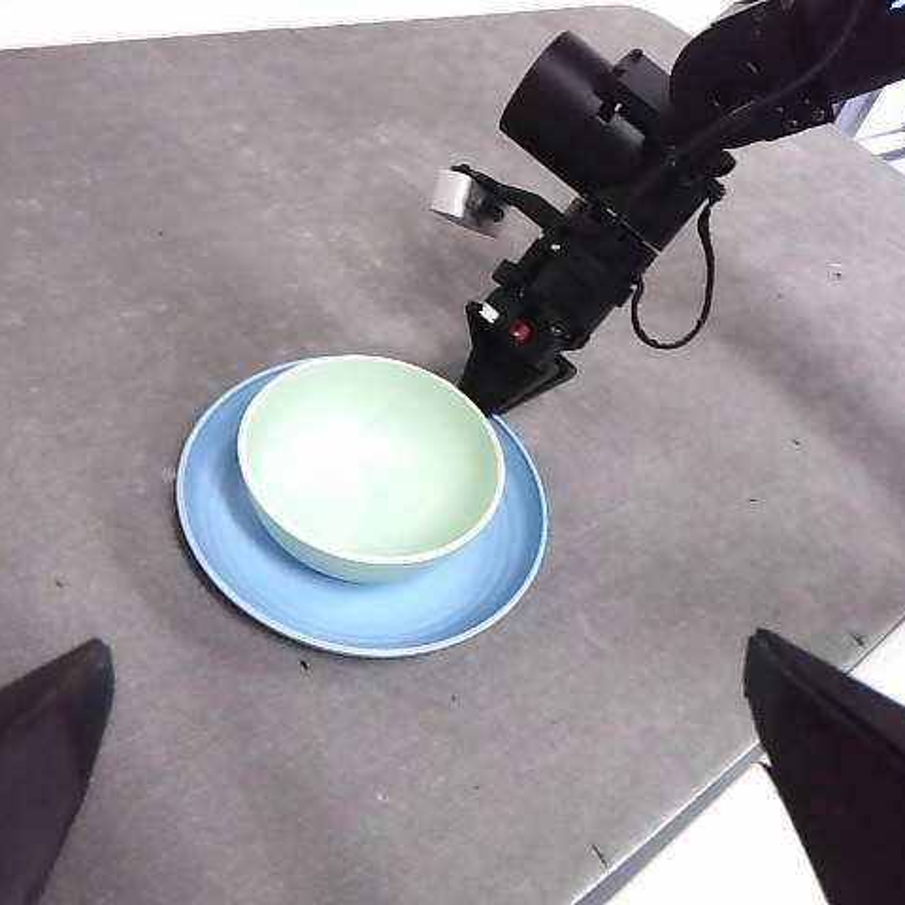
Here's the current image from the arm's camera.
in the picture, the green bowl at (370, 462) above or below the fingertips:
above
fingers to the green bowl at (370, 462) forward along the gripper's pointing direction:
0.358 metres
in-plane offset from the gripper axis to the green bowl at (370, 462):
left 0.037 metres and down 0.108 metres
